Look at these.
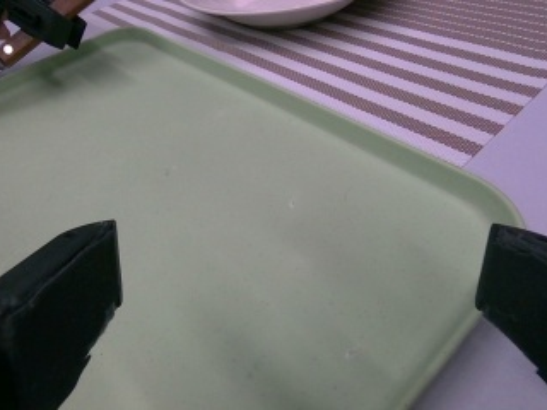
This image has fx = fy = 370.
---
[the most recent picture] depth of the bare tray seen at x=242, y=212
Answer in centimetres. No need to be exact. Somewhere near 19 cm.
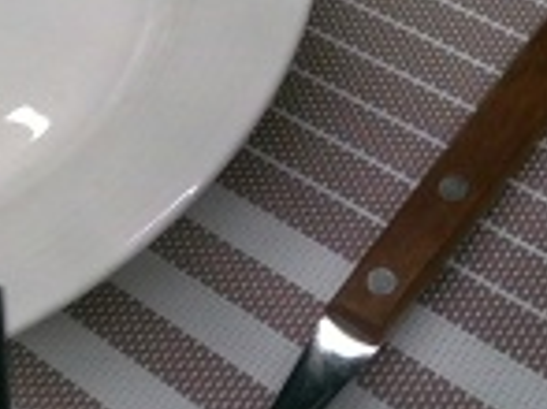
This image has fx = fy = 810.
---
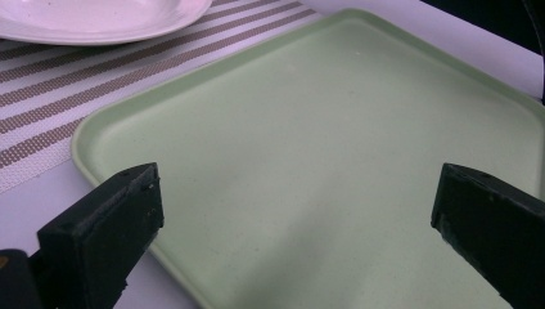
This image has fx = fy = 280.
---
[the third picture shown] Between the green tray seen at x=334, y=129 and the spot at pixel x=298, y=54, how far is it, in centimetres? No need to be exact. Approximately 10 cm.
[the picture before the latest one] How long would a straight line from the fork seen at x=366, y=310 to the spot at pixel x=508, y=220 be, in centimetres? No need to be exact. That's roughly 4 cm.
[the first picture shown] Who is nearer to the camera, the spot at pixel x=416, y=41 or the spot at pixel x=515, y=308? The spot at pixel x=515, y=308 is closer to the camera.
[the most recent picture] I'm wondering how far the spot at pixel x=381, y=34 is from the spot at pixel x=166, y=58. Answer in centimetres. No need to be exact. Looks like 27 cm.
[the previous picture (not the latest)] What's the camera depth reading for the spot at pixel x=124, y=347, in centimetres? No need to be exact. Its depth is about 18 cm.
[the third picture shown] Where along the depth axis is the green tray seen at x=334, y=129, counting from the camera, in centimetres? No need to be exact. Approximately 22 cm.
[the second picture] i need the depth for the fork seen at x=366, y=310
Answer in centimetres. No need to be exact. Roughly 17 cm from the viewpoint.
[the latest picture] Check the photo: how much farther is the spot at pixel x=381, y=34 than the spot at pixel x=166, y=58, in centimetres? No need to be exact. It's 12 cm farther away.
